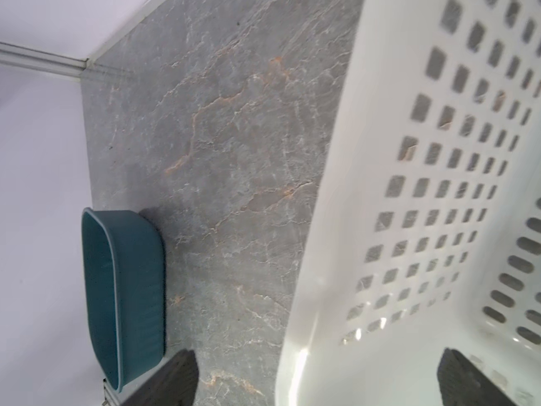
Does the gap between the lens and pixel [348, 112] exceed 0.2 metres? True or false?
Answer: False
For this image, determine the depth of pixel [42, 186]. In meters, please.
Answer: 0.716 metres
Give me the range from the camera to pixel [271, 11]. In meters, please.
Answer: 0.237 metres
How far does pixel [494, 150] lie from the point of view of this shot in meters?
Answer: 0.096 metres
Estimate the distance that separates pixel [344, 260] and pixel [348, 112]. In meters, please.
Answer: 0.039 metres
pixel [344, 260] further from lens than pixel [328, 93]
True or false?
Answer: False
